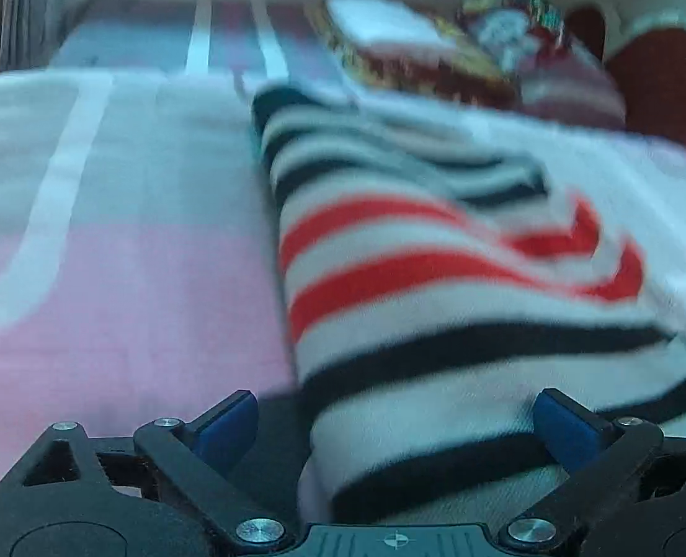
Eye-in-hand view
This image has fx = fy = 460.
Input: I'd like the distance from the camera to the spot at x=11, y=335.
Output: 163 mm
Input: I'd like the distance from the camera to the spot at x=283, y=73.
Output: 1094 mm
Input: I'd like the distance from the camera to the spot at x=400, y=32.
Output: 1140 mm
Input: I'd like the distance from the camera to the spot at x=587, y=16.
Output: 1597 mm
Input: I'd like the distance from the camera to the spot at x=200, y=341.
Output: 194 mm
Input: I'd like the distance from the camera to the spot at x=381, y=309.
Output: 164 mm
